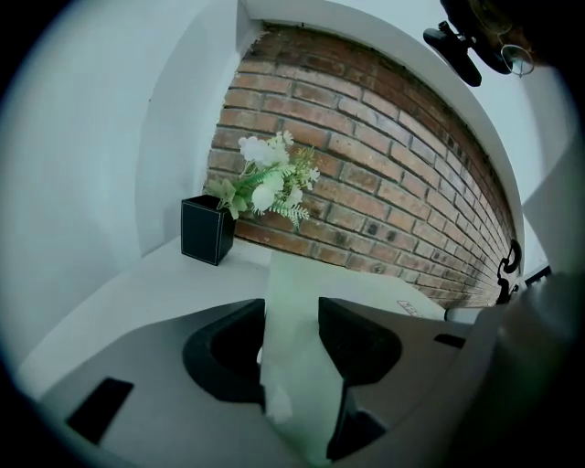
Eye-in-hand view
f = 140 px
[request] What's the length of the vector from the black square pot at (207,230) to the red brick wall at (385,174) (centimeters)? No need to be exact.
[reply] The distance is about 46 cm.
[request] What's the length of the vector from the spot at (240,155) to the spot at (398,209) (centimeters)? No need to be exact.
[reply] The distance is about 49 cm.
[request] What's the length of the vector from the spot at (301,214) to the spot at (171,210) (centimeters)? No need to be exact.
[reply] The distance is about 31 cm.
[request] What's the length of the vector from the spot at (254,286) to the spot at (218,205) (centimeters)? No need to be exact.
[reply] The distance is about 18 cm.
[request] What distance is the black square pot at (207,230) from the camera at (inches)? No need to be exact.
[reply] It's roughly 9 in from the lens.
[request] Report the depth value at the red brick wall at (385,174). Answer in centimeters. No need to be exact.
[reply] Looks like 33 cm.
